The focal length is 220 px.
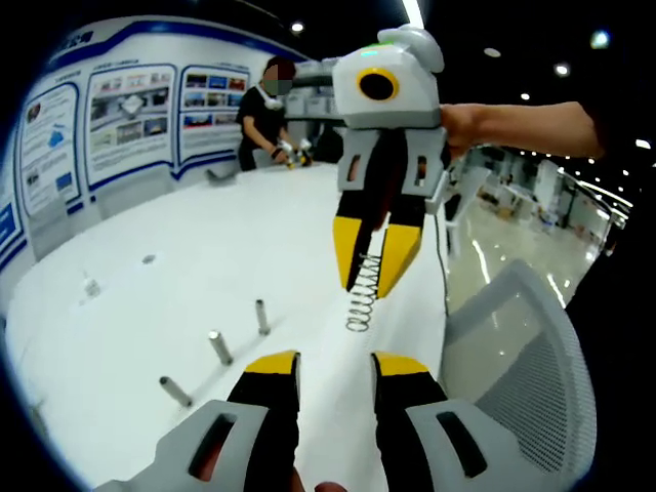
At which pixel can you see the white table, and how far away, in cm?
(186,257), 39.9 cm

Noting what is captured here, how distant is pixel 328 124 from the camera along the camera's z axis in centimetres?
231.0

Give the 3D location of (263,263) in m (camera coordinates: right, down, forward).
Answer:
(-0.133, 0.025, 0.414)

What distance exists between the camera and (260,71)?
1.976 meters

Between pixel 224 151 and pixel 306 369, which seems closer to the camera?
pixel 306 369

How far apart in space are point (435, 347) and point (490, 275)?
2195mm

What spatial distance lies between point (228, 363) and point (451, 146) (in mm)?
346

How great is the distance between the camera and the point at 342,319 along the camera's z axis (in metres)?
0.312

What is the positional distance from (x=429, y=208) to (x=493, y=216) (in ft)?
17.104

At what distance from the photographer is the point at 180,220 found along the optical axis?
0.558 meters

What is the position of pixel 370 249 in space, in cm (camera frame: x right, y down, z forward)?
(9.1, -0.4, 50.3)

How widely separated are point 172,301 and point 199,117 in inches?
89.42

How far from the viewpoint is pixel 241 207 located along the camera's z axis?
67.8cm

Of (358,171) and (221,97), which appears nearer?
(358,171)

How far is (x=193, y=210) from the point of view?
2.104 ft

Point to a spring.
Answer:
[361, 301]

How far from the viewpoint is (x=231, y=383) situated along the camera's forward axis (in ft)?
0.649

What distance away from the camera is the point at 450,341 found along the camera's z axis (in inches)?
11.57

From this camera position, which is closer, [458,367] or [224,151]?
[458,367]
